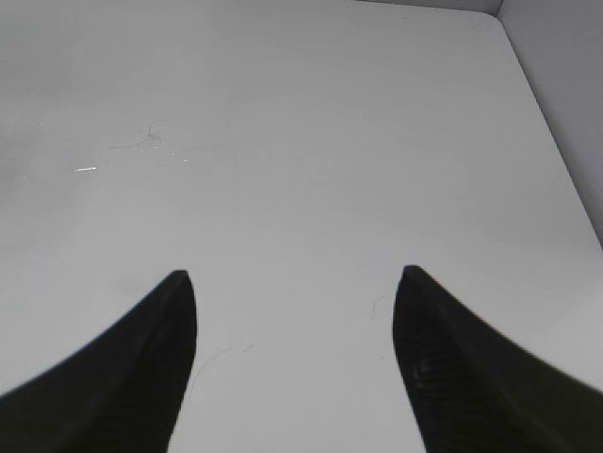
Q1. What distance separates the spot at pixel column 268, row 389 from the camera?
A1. 30.6cm.

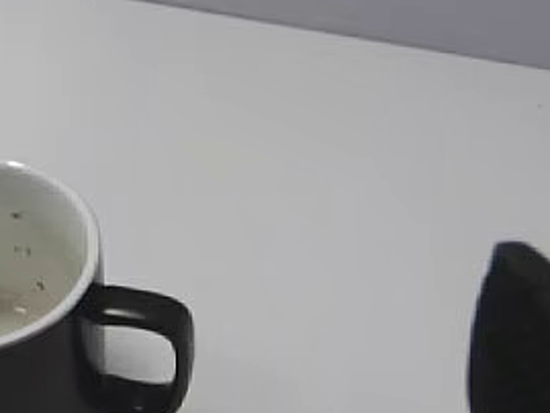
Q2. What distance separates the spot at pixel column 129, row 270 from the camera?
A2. 40.4cm.

